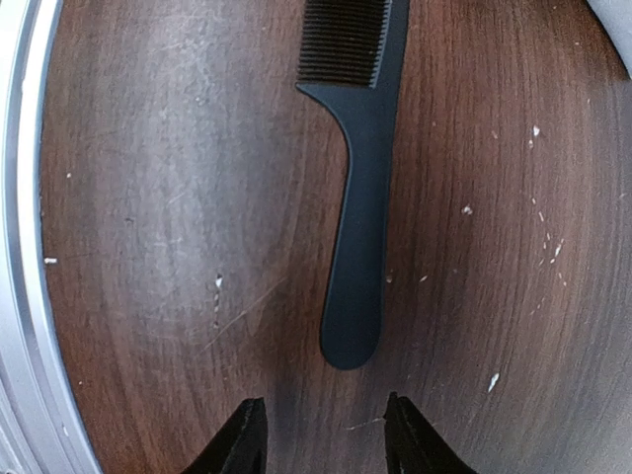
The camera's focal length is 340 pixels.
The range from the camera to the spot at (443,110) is 4 in.
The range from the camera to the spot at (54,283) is 4 in.
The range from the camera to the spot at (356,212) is 4 in.
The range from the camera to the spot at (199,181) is 4 in.
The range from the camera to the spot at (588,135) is 4 in.
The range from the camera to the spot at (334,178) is 4 in.
